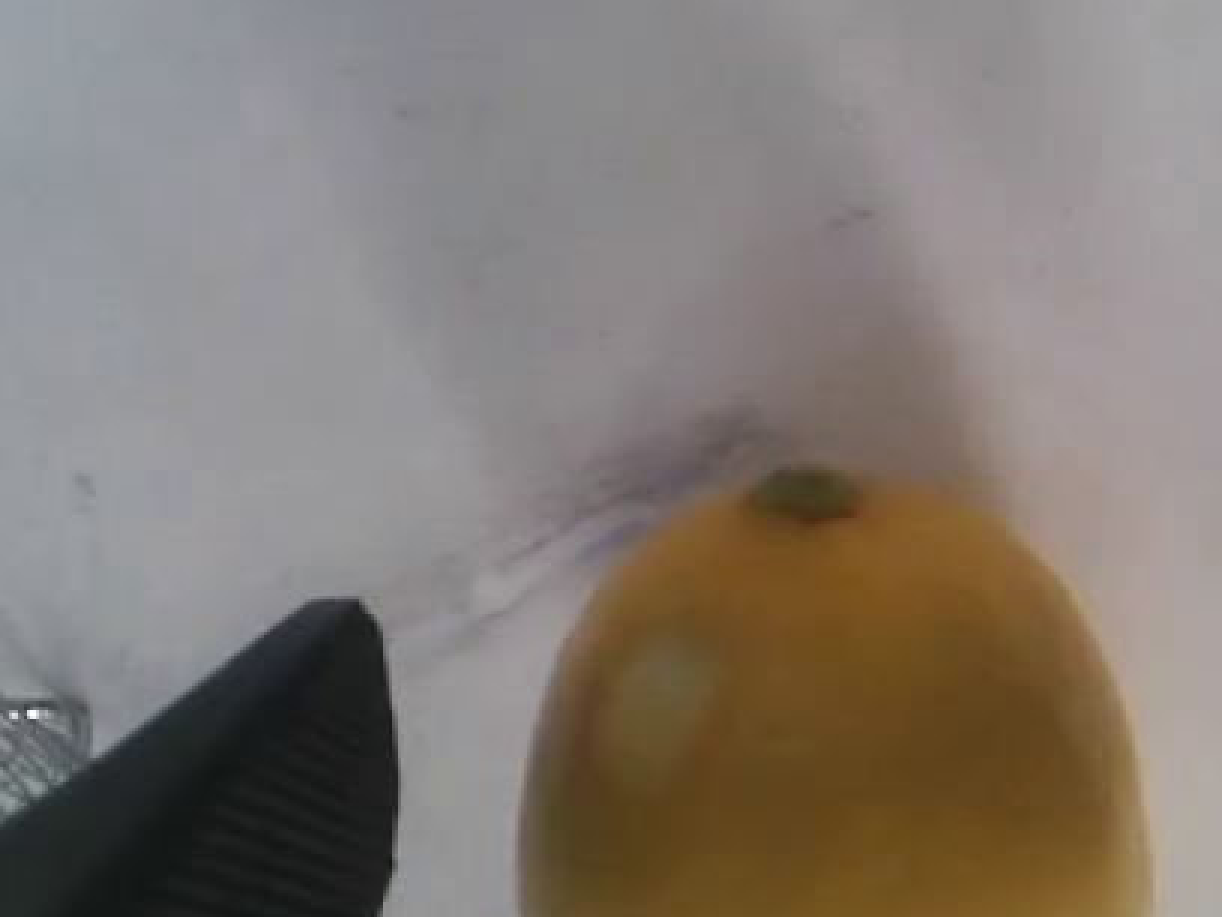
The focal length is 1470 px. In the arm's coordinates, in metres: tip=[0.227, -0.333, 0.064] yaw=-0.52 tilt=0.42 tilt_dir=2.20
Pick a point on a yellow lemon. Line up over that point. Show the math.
Yellow lemon: at (834, 795)
Going straight down, the gripper lands at: (829, 701)
Gap right in the picture ≈ 0.005 m
Gap up in the picture ≈ -0.002 m
Picture right, in the arm's axes = (cos(yaw), sin(yaw)) = (cos(-0.52), sin(-0.52)) = (0.868, -0.497)
Picture up, in the arm's axes = (-sin(yaw), cos(yaw)) = (0.497, 0.868)
Move = gap right · picture right + gap up · picture up = 0.005 · (0.868, -0.497) + (-0.002) · (0.497, 0.868) = (0.003, -0.004) m
New position = tip + move = (0.227, -0.333) + (0.003, -0.004) = (0.230, -0.337) m
Distance to move = √(0.003² + (-0.004)²) = 0.005 m
Lined up before the move (within 0.02 m)? 0.005 < 0.02, so yes
